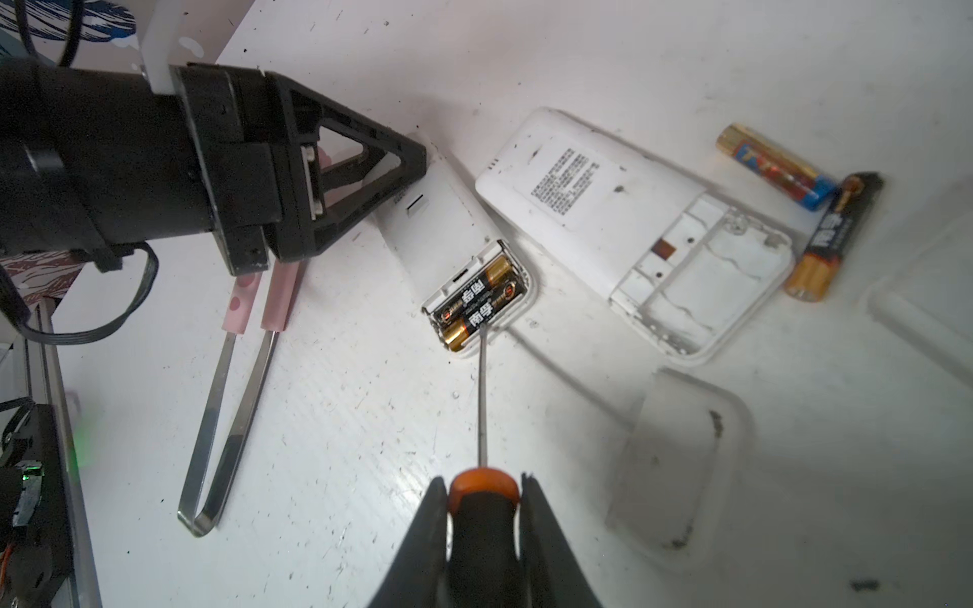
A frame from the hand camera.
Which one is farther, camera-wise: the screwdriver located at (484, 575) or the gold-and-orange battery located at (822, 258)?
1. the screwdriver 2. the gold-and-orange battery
2. the gold-and-orange battery
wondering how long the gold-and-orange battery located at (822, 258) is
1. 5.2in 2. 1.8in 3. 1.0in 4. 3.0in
2. 1.8in
